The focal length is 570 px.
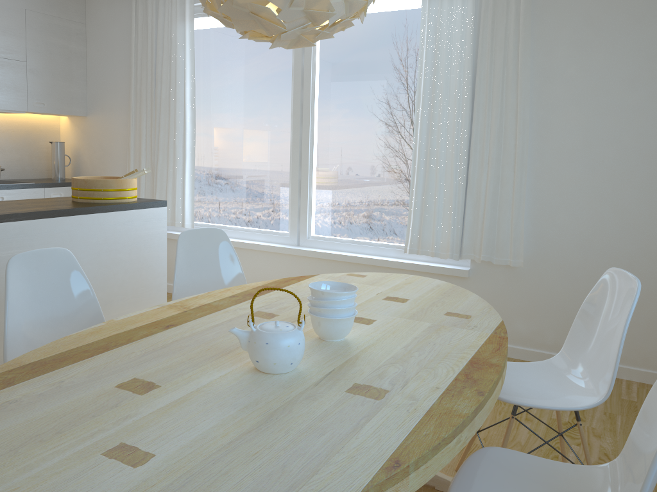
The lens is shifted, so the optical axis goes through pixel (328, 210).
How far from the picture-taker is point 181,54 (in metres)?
4.70

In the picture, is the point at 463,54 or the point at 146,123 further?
the point at 146,123

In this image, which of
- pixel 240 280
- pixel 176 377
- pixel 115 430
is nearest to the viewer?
pixel 115 430

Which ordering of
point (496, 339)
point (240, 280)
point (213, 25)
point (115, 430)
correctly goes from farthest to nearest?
point (213, 25) → point (240, 280) → point (496, 339) → point (115, 430)

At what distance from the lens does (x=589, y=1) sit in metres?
3.30

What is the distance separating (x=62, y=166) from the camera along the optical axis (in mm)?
5336

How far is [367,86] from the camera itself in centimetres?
410

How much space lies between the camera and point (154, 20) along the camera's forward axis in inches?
189

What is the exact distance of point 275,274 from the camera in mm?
4487

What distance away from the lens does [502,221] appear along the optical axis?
11.6 feet

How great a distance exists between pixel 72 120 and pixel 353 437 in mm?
5190

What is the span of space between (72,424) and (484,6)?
10.7 feet

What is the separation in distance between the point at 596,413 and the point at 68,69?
194 inches

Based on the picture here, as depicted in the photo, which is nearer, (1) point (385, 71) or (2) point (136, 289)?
(2) point (136, 289)

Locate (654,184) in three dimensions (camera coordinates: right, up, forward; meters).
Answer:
(1.85, 0.14, 3.21)

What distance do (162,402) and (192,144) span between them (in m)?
3.71

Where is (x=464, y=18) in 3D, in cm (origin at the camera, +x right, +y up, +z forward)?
(86, 121, 358)

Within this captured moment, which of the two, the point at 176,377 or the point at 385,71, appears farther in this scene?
the point at 385,71

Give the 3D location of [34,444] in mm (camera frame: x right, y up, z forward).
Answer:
(-549, -439, 1060)

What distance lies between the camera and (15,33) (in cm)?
469

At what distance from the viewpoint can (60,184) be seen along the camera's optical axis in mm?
4946

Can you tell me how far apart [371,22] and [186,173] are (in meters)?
1.94

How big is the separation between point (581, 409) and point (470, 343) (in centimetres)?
50
